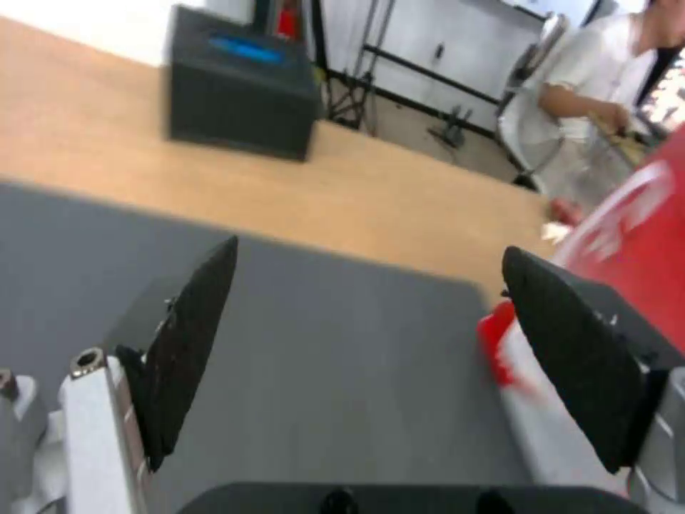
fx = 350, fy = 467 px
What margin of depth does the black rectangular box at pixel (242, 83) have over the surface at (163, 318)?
14.2 inches
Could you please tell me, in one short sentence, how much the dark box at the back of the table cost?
I'm sorry, but I can't tell its price from the photo.
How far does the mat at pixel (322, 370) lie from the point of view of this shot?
13.8 inches
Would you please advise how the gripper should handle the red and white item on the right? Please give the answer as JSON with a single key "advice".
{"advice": "Approach it slowly, close the fingers gently in case it is soft, and check that the grip is secure before lifting."}
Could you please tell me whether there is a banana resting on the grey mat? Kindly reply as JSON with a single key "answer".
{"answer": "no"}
